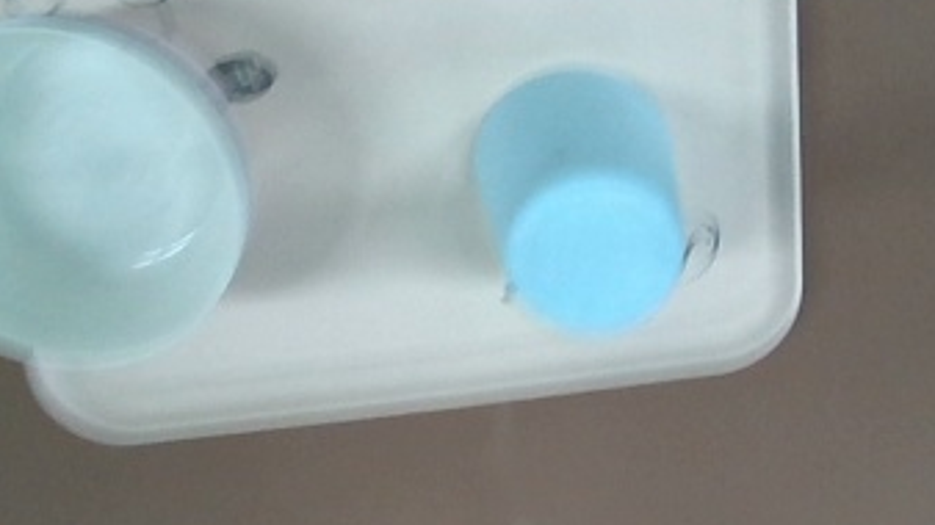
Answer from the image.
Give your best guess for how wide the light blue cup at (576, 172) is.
Roughly 61 millimeters.

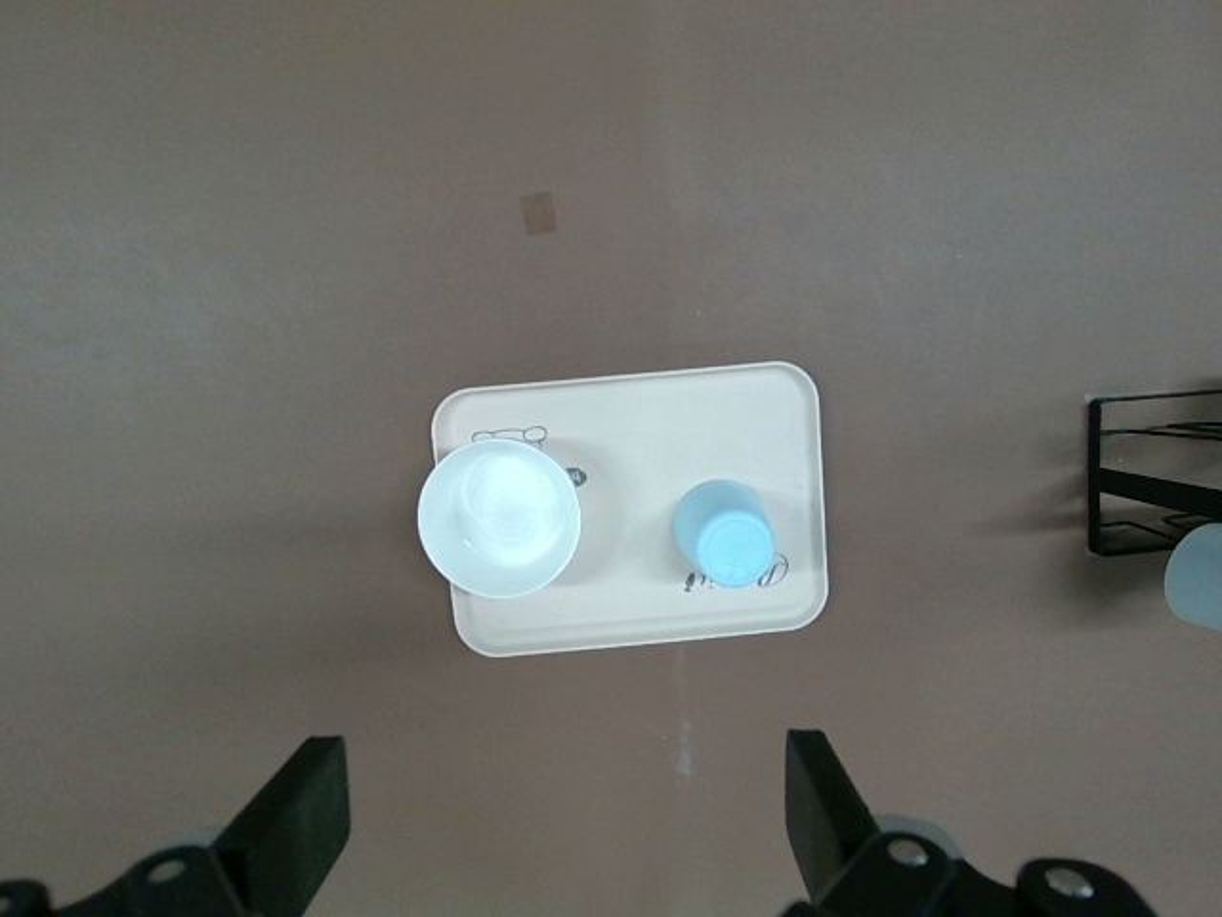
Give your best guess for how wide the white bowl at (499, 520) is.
Roughly 118 millimeters.

